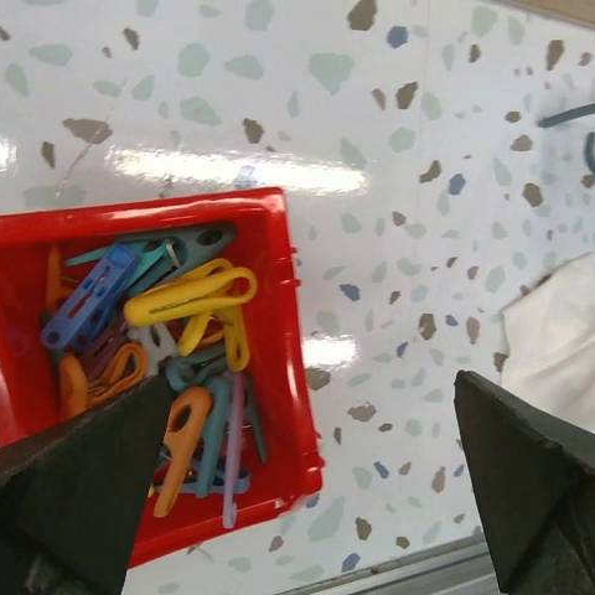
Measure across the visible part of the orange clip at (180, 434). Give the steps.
Actual span ≈ 6.2 cm
Edge pixels: (154, 510), (198, 387)
Span in pixels = √((198 - 154)² + (510 - 387)²) = 131 px
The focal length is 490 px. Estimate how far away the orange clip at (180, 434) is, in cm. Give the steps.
Distance from the camera = focal length · actual span / span in pixels = 490 · 6.2 / 131 = 23.2 cm
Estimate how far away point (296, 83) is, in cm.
27.6
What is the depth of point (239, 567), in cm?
30.3
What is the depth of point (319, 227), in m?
0.294
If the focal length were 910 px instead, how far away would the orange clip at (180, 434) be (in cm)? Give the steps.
Distance from the camera = focal length · actual span / span in pixels = 910 · 6.2 / 131 = 43.1 cm
